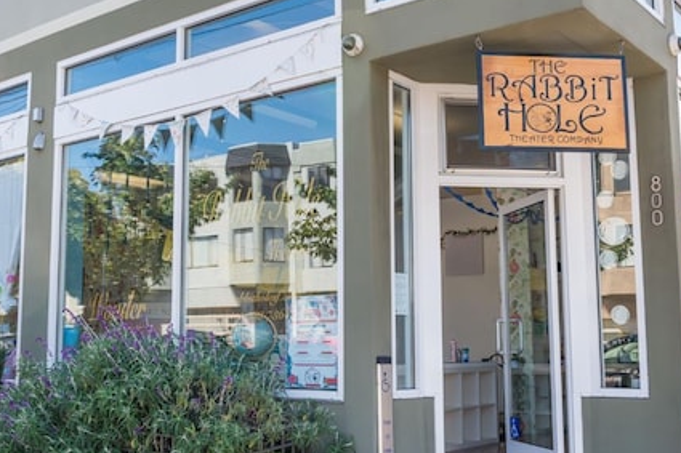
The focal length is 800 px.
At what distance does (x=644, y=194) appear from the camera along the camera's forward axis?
241 inches

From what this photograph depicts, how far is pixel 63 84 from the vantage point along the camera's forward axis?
8364 millimetres

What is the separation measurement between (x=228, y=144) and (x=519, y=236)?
2675 mm

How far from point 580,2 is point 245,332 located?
3.59 m

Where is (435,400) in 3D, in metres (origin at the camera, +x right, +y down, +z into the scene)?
(0.71, 1.32, 6.04)

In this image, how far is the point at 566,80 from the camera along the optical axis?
5621 millimetres

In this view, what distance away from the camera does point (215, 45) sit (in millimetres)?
7039

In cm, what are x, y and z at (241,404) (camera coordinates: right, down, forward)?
(-67, 121, 537)

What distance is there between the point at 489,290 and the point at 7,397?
6.50m

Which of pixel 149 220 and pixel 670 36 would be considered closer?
pixel 670 36

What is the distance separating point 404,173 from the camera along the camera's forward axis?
20.4 ft

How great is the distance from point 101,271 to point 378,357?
3.56 metres

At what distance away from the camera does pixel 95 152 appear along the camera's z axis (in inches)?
316

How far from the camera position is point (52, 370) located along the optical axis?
6.01m

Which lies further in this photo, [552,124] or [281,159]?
[281,159]

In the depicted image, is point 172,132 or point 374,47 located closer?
point 374,47

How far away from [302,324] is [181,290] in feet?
4.58

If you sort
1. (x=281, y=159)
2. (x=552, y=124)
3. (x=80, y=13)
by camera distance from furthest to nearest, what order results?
(x=80, y=13) > (x=281, y=159) > (x=552, y=124)

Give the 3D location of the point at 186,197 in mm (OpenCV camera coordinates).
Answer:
(-1397, -262, 7186)

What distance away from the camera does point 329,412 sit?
5758mm

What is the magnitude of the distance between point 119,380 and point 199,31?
332 centimetres

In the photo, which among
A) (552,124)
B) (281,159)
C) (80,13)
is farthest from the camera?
(80,13)

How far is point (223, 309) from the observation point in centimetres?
677
